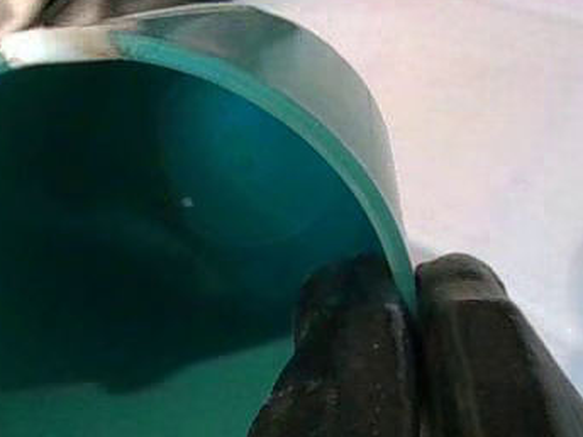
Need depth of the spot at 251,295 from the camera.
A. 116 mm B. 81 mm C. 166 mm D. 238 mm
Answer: C.
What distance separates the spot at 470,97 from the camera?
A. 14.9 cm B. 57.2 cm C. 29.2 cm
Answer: C.
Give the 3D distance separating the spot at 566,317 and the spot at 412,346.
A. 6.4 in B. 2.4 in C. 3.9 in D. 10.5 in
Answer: A.
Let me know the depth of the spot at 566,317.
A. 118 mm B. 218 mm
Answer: B.
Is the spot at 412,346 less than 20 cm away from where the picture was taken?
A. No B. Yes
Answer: B.
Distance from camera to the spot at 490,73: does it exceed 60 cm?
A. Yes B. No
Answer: B.
